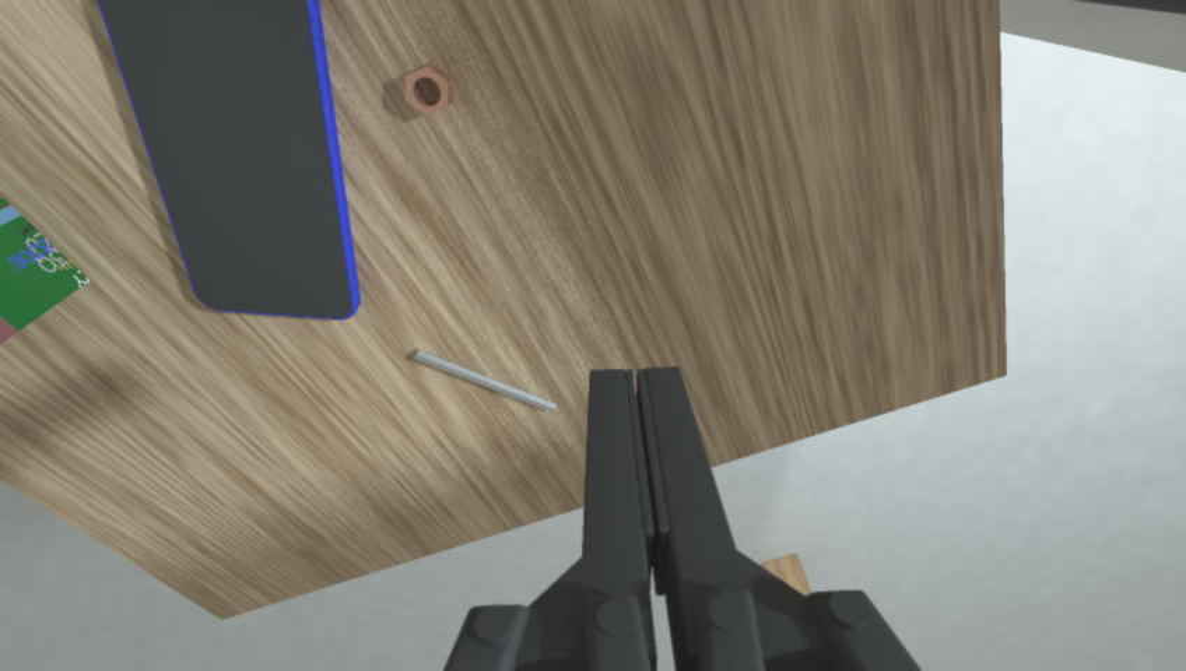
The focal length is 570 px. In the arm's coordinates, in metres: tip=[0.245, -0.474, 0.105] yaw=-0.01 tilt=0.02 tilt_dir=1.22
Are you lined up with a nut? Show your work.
Nut: pixel (418, 98)
Where the gripper would land: (601, 163)
Offset right in the image: about -0.072 m
Offset up in the image: about 0.030 m
Image right, in the arm's axes = (cos(yaw), sin(yaw)) = (cos(-0.01), sin(-0.01)) = (1.000, -0.010)
Image up, in the arm's axes = (-sin(yaw), cos(yaw)) = (0.010, 1.000)
Move = offset right * image right + offset up * image up = -0.072 * (1.000, -0.010) + 0.030 * (0.010, 1.000) = (-0.072, 0.031) m
Goal = tip + move = (0.245, -0.474) + (-0.072, 0.031) = (0.173, -0.443) m
Length of the move = sqrt((-0.072)^2 + 0.031^2) = 0.078 m
Lined up (within 0.02 m)? 0.078 >= 0.02, so no
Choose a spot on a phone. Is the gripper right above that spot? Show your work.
Phone: pixel (244, 148)
Where the gripper would land: (601, 163)
Offset right in the image: about -0.145 m
Offset up in the image: about 0.015 m
Image right, in the arm's axes = (cos(yaw), sin(yaw)) = (cos(-0.01), sin(-0.01)) = (1.000, -0.010)
Image up, in the arm's axes = (-sin(yaw), cos(yaw)) = (0.010, 1.000)
Move = offset right * image right + offset up * image up = -0.145 * (1.000, -0.010) + 0.015 * (0.010, 1.000) = (-0.145, 0.016) m
Goal = tip + move = (0.245, -0.474) + (-0.145, 0.016) = (0.100, -0.458) m
Length of the move = sqrt((-0.145)^2 + 0.016^2) = 0.146 m
Lined up (within 0.02 m)? 0.146 >= 0.02, so no
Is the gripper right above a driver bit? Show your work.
Driver bit: pixel (484, 380)
Where the gripper would land: (601, 163)
Offset right in the image: about -0.067 m
Offset up in the image: about -0.114 m
Image right, in the arm's axes = (cos(yaw), sin(yaw)) = (cos(-0.01), sin(-0.01)) = (1.000, -0.010)
Image up, in the arm's axes = (-sin(yaw), cos(yaw)) = (0.010, 1.000)
Move = offset right * image right + offset up * image up = -0.067 * (1.000, -0.010) + (-0.114) * (0.010, 1.000) = (-0.068, -0.113) m
Goal = tip + move = (0.245, -0.474) + (-0.068, -0.113) = (0.177, -0.587) m
Length of the move = sqrt((-0.068)^2 + (-0.113)^2) = 0.132 m
Lined up (within 0.02 m)? 0.132 >= 0.02, so no
